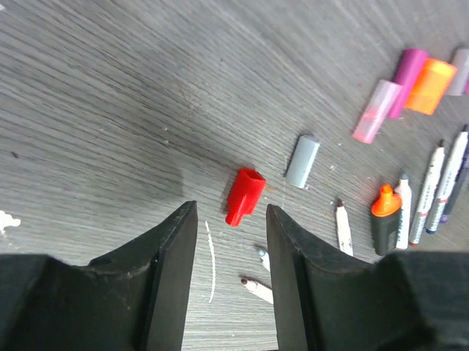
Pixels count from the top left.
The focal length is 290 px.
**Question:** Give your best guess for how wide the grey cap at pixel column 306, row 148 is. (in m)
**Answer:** 0.012

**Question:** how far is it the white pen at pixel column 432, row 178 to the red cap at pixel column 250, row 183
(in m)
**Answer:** 0.194

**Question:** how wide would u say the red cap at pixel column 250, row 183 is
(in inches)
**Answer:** 0.6

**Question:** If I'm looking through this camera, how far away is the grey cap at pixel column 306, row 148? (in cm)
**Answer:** 16.7

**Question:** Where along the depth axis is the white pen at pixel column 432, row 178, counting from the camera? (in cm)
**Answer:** 25.3

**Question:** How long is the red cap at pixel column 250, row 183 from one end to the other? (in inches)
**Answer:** 1.4

